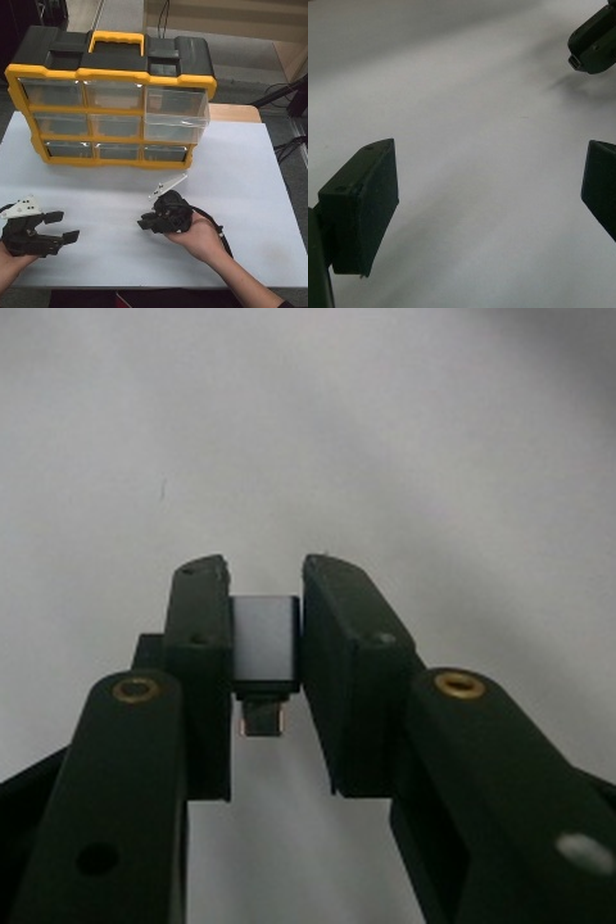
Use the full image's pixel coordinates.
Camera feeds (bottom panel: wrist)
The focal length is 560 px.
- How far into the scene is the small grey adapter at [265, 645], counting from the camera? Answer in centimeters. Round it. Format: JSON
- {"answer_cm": 10}
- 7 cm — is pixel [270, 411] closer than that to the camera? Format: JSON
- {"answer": false}
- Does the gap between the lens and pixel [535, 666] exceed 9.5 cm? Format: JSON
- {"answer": true}
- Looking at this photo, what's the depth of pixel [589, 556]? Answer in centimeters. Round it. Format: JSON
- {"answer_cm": 13}
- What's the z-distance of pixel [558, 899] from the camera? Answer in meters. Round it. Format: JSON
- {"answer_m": 0.05}
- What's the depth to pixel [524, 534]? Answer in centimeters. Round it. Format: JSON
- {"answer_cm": 14}
